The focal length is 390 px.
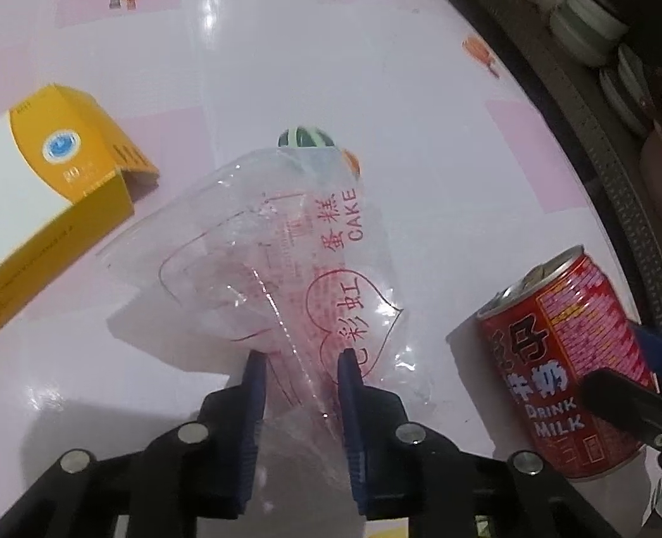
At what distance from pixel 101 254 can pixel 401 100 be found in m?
0.185

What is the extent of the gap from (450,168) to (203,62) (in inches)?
5.93

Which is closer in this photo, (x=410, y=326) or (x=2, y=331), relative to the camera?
(x=2, y=331)

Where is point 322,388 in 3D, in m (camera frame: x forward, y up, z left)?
(0.136, -0.043, 0.003)

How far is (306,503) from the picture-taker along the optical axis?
12.3 centimetres

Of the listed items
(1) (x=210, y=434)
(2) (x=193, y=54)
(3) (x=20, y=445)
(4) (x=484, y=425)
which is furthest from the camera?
(2) (x=193, y=54)

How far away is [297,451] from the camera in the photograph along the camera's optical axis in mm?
128

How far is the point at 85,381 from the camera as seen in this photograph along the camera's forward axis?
0.115 metres

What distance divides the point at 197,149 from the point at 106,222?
0.183 ft

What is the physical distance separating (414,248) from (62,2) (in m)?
0.288

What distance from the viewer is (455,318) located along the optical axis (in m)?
0.172

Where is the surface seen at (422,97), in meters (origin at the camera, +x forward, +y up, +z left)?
(0.226, 0.108, -0.059)

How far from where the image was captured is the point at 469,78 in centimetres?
25.6

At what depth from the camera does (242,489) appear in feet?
0.212

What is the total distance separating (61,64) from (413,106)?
0.212 m

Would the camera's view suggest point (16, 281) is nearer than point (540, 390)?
Yes

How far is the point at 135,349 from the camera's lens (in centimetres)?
12.5

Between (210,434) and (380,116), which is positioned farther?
(380,116)

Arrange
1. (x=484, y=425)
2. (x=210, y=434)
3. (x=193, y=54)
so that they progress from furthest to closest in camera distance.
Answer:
1. (x=193, y=54)
2. (x=484, y=425)
3. (x=210, y=434)

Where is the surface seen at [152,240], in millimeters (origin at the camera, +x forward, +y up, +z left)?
(137, 11, 68)

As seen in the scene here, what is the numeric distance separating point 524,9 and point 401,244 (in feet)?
2.882

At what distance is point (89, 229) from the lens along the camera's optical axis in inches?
4.89

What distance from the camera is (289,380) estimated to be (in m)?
0.135
